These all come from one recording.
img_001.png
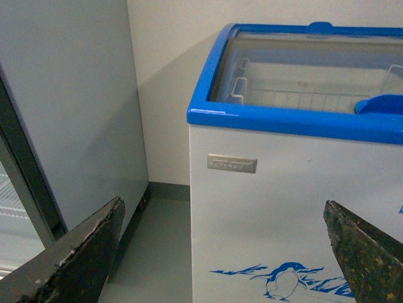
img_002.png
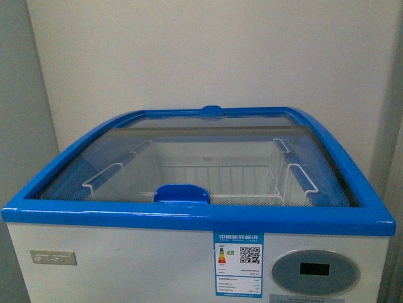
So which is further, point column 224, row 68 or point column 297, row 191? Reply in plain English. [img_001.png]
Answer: That would be point column 224, row 68.
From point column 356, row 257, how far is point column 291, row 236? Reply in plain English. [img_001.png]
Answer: That's roughly 36.2 cm.
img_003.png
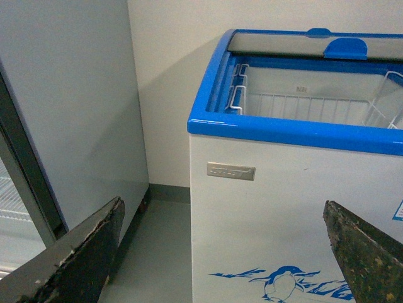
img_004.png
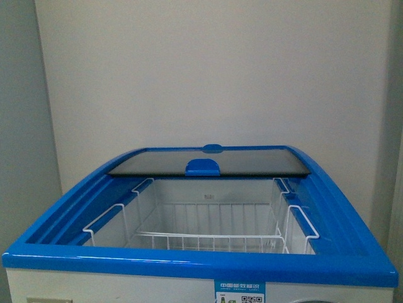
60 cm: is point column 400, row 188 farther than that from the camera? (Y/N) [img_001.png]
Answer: N
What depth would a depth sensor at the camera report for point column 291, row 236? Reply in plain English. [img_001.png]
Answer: It's roughly 41.6 cm from the lens.
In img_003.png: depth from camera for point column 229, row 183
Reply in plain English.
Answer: 38.3 cm, roughly.
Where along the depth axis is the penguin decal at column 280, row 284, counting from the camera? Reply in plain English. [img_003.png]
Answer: Depth: 49.6 cm.
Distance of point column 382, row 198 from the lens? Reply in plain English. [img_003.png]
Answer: Roughly 34.8 cm.
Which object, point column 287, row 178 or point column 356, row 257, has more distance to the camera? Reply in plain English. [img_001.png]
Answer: That would be point column 287, row 178.
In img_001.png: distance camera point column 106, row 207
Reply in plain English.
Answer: The depth is 9.0 cm.
